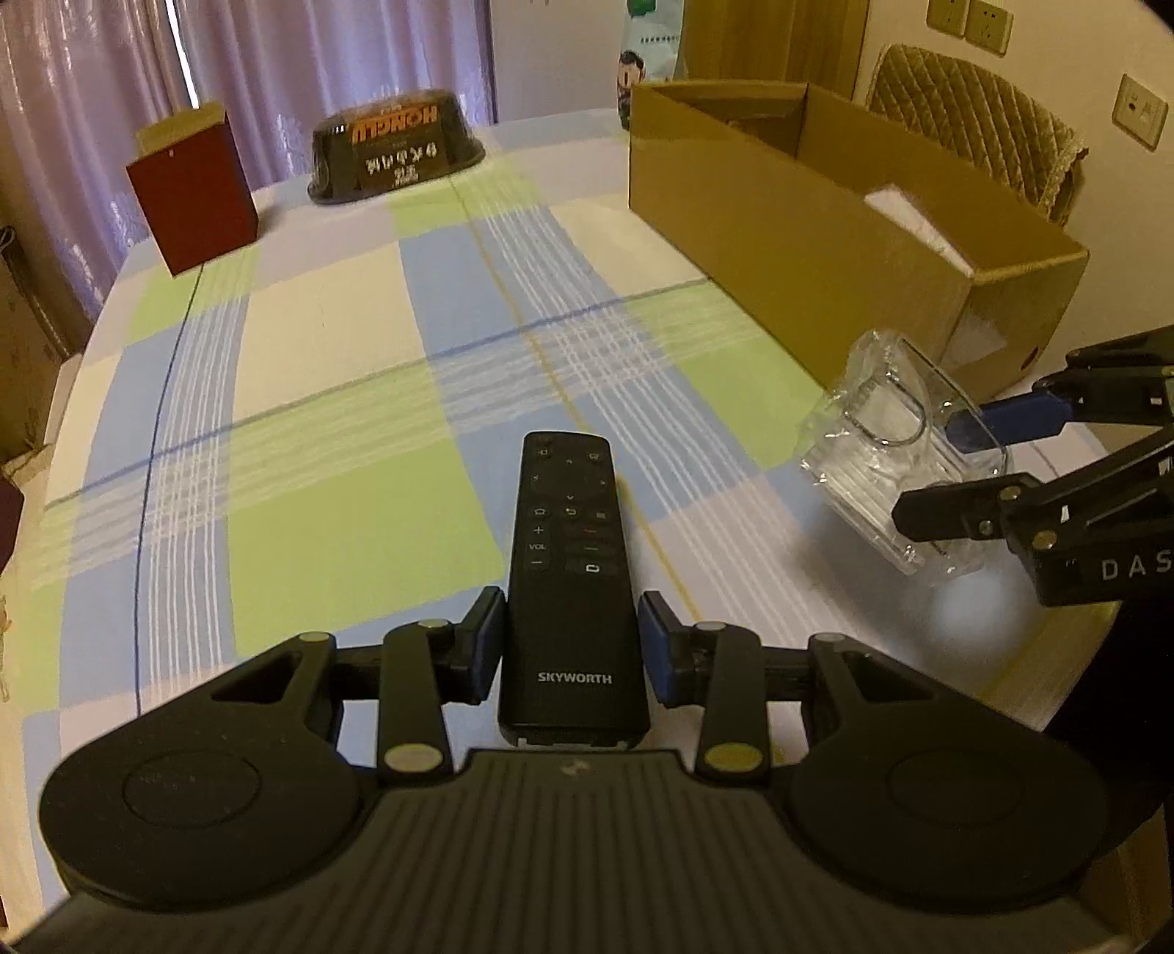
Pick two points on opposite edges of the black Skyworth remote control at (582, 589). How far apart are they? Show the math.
Actual size: about 3.6 cm
Endpoints: (508, 588), (632, 590)
Size in the image = sqrt((632 - 508)^2 + (590 - 588)^2) = 124 px
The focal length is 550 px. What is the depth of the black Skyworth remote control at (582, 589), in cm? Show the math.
Distance = focal length * actual size / size in the image = 550 * 3.6 / 124 = 16.0 cm
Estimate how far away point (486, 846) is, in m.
0.05
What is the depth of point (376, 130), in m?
0.47
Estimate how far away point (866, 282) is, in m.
0.25
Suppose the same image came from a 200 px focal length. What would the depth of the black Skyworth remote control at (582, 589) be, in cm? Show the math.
Distance = focal length * actual size / size in the image = 200 * 3.6 / 124 = 5.8 cm
